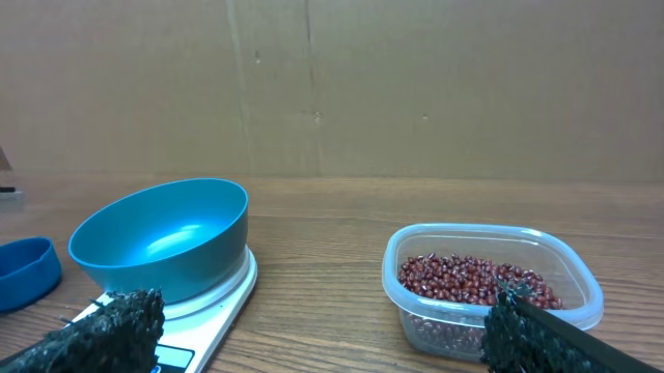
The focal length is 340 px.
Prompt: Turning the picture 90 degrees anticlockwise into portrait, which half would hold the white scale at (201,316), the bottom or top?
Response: Bottom.

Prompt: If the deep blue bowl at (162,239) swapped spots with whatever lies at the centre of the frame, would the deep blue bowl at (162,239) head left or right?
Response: Right.

